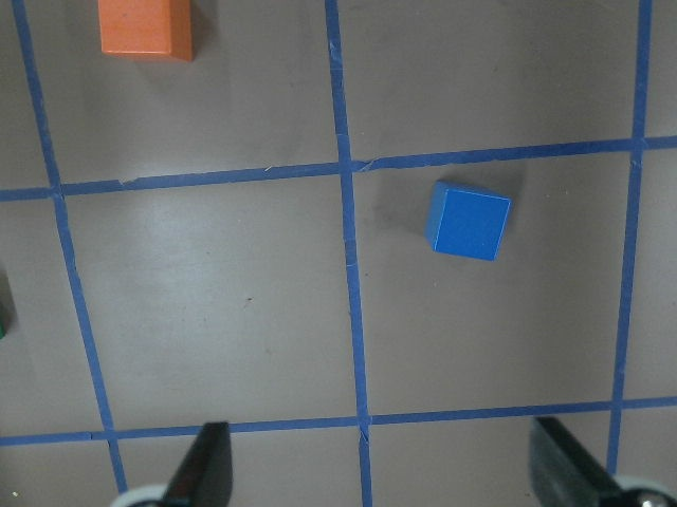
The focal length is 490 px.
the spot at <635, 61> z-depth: 37.9 cm
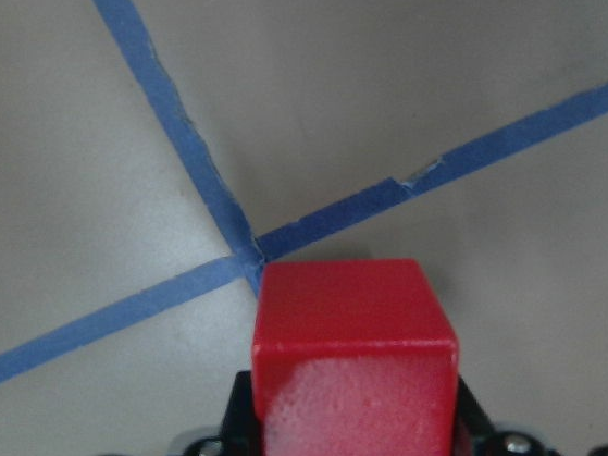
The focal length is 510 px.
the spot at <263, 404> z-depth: 12.4 cm
